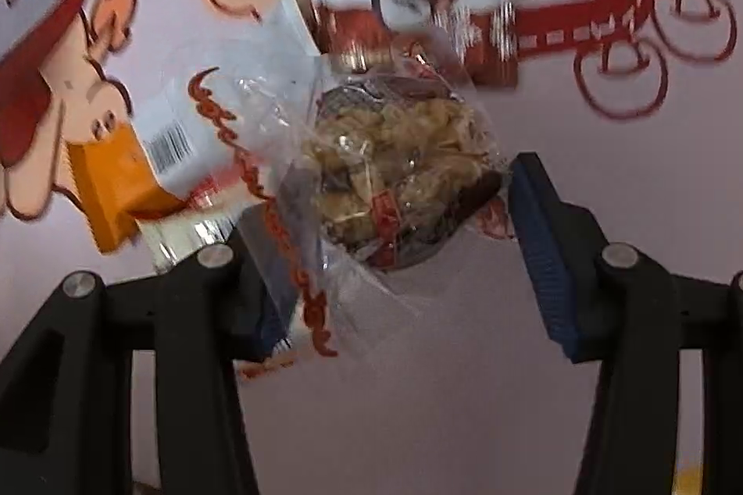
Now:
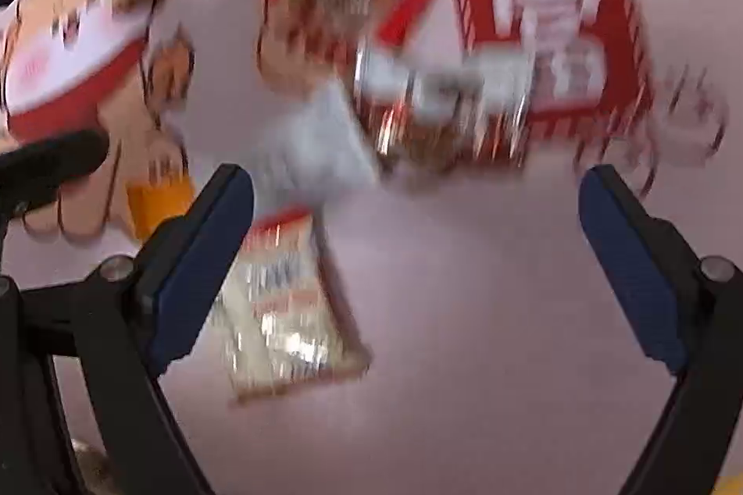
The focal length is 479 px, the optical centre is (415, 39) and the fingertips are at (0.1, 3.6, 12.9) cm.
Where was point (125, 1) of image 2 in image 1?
out of view
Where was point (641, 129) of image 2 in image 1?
[645, 30]
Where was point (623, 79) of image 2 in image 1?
out of view
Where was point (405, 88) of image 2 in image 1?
out of view
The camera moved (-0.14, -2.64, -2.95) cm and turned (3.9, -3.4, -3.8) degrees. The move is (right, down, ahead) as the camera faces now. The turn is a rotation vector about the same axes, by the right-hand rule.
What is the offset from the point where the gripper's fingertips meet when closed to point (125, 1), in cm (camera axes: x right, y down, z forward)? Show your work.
Match in image 1: out of view, so can't triangulate
Estimated depth ≈ 26.2 cm
Right of the camera ≈ -18.3 cm
Down from the camera ≈ -2.4 cm
Offset = (right, down, depth) − fingertips = (-18.3, -2.4, 26.2) − (0.1, 3.6, 12.9) = (-18.4, -6.0, 13.3) cm
Between the fingers? no
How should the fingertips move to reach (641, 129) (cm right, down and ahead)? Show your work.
Match in image 1: (645, 30)
Lens distortion: too large to triangulate
Estimated depth ≈ 20.3 cm
Right of the camera ≈ 10.5 cm
Down from the camera ≈ 4.2 cm
Offset = (right, down, depth) − fingertips = (10.5, 4.2, 20.3) − (0.1, 3.6, 12.9) = (10.4, 0.6, 7.4) cm
Between the fingers? no
